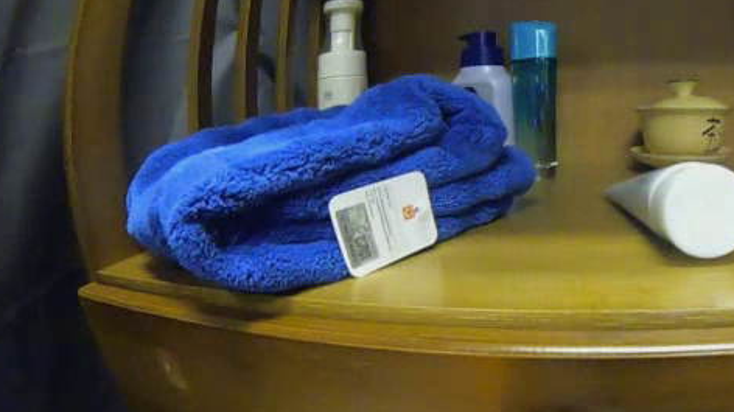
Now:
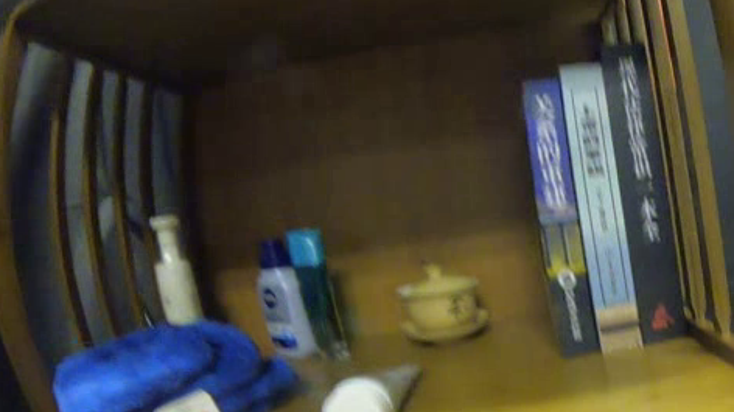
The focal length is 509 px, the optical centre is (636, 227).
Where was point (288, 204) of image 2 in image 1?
[494, 12]
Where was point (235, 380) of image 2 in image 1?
[466, 163]
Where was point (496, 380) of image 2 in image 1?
out of view
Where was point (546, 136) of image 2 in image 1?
out of view
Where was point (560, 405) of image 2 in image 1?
out of view
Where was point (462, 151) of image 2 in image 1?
out of view
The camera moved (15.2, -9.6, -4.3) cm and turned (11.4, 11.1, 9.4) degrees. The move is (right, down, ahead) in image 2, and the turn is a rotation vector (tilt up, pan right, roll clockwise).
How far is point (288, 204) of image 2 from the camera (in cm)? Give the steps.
Match in image 1: (494, 12)
Lens distortion: too large to triangulate
Estimated depth ≈ 51.7 cm
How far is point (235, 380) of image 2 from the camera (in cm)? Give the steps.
Match in image 1: (466, 163)
Lens distortion: too large to triangulate
Estimated depth ≈ 25.5 cm
